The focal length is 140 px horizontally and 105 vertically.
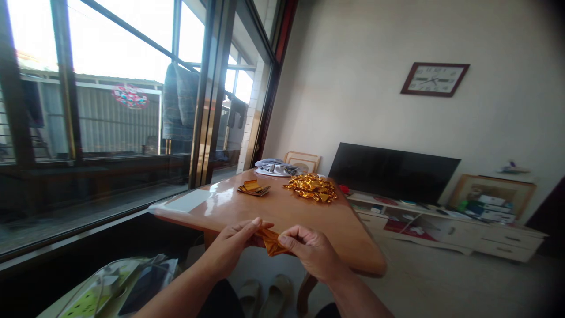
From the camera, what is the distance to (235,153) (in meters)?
2.362

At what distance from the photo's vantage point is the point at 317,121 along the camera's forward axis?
5.703 ft

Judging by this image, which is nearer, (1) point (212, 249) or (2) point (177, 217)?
(1) point (212, 249)

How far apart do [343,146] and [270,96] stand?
177.88 inches

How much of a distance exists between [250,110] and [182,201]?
1639 millimetres

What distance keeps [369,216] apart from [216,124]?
196.3cm

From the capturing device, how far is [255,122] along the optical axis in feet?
5.929

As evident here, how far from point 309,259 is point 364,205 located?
176.2 centimetres

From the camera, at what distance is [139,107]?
1739 millimetres

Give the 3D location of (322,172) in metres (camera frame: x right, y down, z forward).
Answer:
(0.516, 0.156, 1.863)

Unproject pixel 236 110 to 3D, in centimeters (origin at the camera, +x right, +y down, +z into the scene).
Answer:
(-95.5, -140.4, 283.0)

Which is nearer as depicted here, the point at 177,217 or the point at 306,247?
the point at 306,247

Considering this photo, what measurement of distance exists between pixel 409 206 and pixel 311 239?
201.0cm

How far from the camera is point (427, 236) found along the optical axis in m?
1.699

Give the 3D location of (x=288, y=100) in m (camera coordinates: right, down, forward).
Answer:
(0.058, -1.078, 1.838)

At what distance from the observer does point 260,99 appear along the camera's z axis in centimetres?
166.0

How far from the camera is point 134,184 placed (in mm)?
1789

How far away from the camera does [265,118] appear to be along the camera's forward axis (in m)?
1.743

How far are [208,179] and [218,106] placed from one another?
0.718 metres

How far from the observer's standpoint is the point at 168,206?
55.7 centimetres
